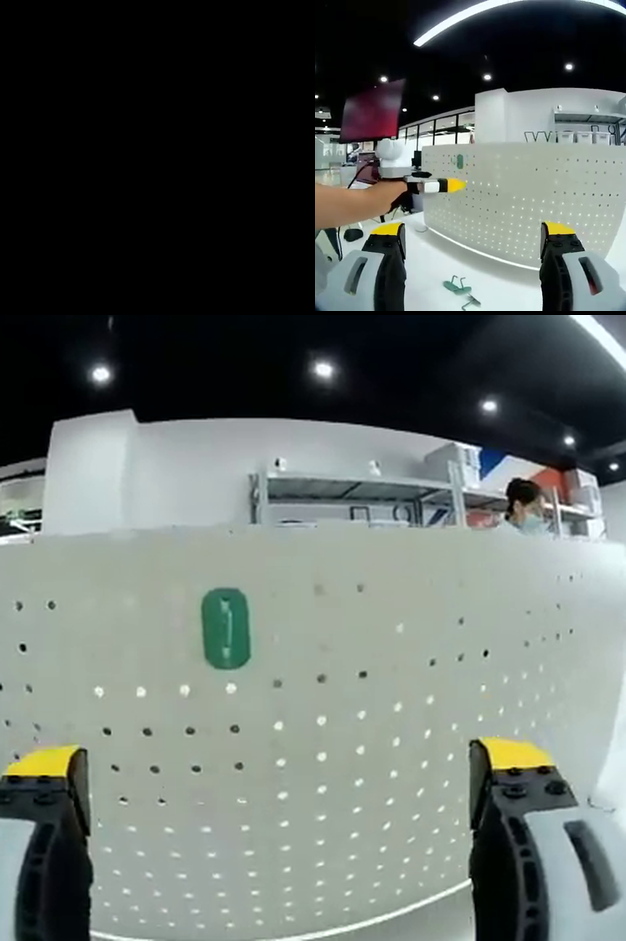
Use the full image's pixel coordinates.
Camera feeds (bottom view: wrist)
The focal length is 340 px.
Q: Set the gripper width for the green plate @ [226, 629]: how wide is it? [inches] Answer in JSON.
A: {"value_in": 1.0}
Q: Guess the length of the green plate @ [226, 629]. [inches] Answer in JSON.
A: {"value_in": 1.8}
